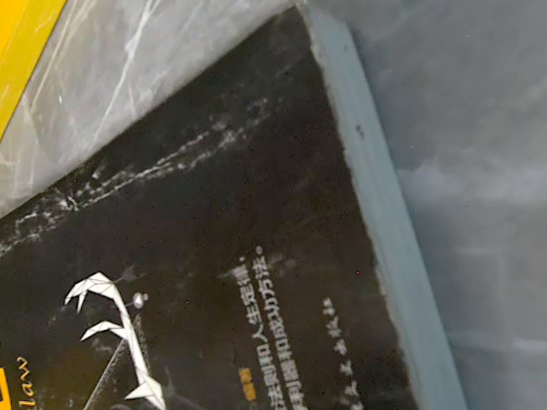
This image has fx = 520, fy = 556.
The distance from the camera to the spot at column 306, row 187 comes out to 106 millimetres.
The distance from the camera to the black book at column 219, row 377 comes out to 123 millimetres.
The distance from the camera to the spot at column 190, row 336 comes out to 129 millimetres.
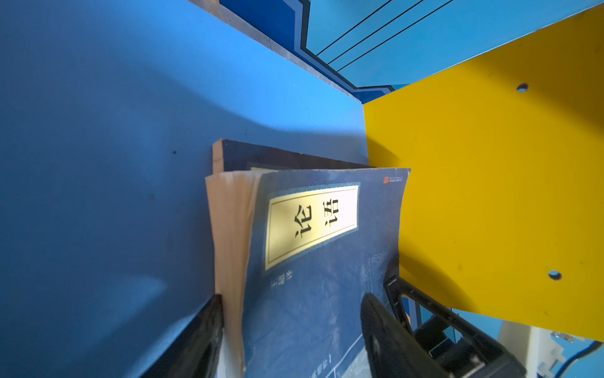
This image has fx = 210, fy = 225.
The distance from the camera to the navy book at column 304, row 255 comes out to 111 millimetres.
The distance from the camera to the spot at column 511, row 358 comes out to 138 millimetres.
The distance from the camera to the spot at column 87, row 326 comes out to 75 millimetres.
